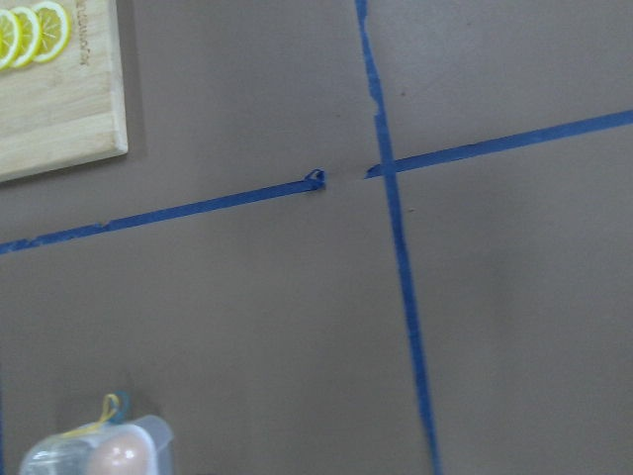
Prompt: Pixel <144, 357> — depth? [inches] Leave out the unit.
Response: 15.9

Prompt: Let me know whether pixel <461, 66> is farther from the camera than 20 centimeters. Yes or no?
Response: yes

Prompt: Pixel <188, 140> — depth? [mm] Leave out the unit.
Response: 412

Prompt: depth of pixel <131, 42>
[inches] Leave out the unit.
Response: 17.0

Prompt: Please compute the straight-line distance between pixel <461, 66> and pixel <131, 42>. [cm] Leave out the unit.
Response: 30.2

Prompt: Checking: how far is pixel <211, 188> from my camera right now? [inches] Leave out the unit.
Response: 15.9

